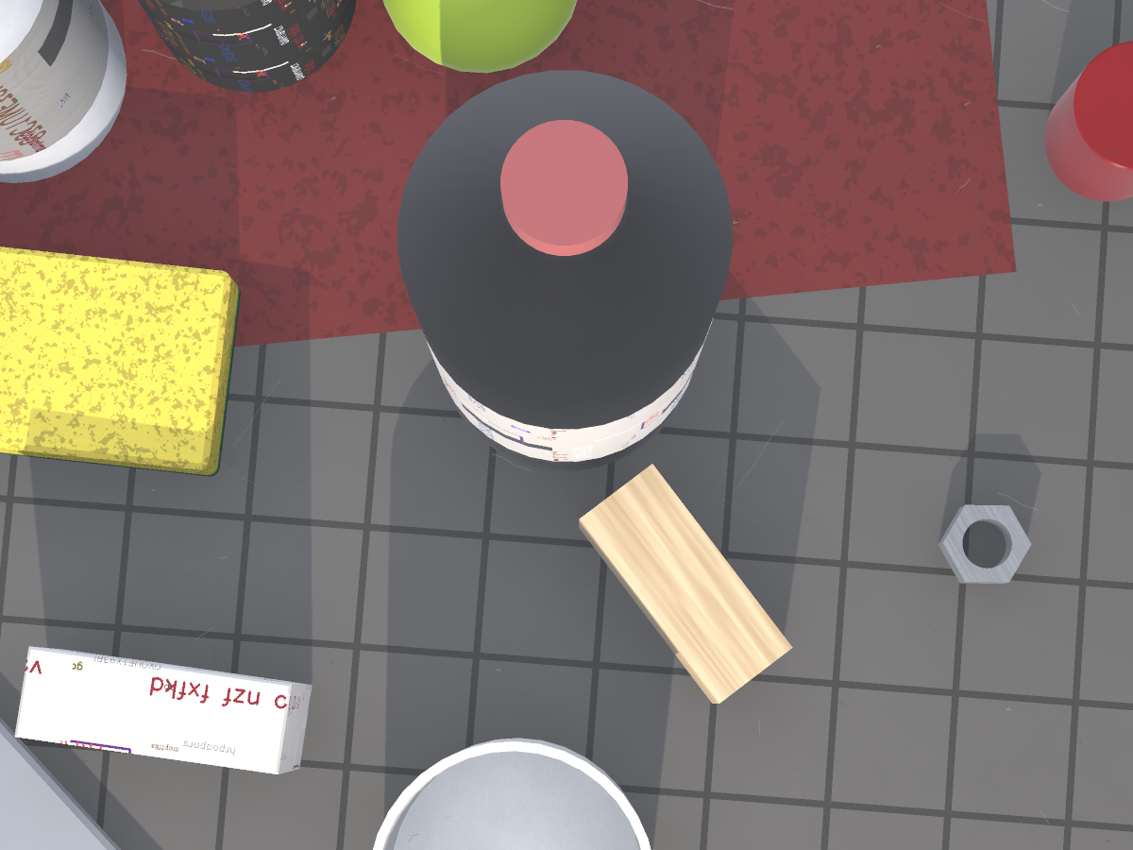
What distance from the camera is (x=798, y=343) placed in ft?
3.266

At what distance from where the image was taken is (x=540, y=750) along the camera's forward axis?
0.908 meters

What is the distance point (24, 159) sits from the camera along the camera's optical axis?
3.163 ft

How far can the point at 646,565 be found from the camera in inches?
37.05

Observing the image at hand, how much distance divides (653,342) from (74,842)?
0.329 m

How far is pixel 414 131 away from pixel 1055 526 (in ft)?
0.842

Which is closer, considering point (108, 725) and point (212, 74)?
point (108, 725)

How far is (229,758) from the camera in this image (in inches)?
35.84

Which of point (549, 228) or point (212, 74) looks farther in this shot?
point (212, 74)

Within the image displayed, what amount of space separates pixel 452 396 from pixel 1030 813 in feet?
0.799

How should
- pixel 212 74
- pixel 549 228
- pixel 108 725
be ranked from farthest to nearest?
pixel 212 74 > pixel 108 725 > pixel 549 228

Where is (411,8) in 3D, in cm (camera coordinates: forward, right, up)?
(95.5, -5.1, 13.6)

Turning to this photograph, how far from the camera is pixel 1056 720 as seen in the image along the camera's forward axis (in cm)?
98.3

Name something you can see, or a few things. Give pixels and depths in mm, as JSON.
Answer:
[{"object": "nut", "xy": [1010, 535], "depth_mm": 976}, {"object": "box", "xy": [162, 710], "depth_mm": 912}]

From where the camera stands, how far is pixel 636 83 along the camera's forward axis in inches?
39.51

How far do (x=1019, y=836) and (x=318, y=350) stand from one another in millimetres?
288

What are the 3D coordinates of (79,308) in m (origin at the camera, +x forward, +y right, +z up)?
(0.964, -0.161, 0.039)

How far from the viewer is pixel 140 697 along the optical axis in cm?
91.2
